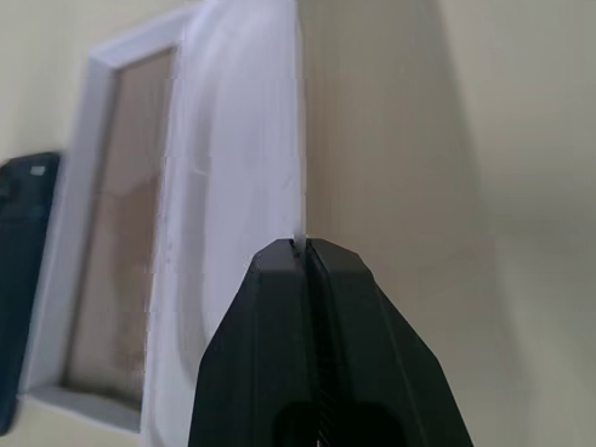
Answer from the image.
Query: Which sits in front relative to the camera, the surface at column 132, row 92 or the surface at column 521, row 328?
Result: The surface at column 521, row 328.
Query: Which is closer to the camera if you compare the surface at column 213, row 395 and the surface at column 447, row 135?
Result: The surface at column 213, row 395.
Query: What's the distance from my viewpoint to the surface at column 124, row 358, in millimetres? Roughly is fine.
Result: ~200 mm.
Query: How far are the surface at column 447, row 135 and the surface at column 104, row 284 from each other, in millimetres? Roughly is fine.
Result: ~163 mm.
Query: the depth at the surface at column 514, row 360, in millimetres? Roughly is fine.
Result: ~119 mm.
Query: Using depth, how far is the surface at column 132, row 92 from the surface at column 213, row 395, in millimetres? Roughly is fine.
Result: ~210 mm.
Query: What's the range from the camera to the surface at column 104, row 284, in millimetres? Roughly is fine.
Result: ~218 mm.
